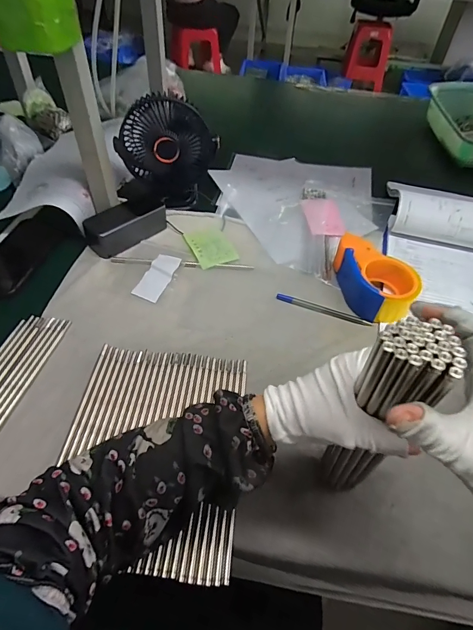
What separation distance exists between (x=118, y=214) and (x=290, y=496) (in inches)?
19.61

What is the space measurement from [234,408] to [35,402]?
0.284 meters

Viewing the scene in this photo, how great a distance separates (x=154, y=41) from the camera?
73.8cm

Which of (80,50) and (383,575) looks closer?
(383,575)

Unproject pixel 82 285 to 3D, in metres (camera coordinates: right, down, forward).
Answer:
(-0.230, -0.044, 0.571)

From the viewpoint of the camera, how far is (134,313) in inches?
21.14

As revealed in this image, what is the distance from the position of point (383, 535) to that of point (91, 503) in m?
0.278

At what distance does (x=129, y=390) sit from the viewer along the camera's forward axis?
1.525 ft

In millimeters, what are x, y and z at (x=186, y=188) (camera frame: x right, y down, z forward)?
(-94, -239, 720)

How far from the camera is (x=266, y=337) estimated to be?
1.740 feet

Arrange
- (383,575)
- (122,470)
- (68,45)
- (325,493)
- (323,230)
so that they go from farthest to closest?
(323,230)
(68,45)
(325,493)
(383,575)
(122,470)

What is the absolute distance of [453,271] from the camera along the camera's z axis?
24.59 inches

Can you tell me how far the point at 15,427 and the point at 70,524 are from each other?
22.9 centimetres

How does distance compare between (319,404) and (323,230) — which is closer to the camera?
(319,404)

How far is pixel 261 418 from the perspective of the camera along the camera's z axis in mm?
291

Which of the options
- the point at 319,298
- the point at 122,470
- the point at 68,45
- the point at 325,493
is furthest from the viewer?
the point at 319,298

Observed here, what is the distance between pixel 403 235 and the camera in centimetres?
68.3

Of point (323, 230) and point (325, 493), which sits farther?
point (323, 230)

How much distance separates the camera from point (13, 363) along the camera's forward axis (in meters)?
0.478

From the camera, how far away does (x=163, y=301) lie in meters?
0.558

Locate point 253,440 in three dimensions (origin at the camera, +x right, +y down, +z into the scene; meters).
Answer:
(0.013, 0.096, 0.291)

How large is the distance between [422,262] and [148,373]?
1.565 feet

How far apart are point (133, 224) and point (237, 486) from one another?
1.519 feet
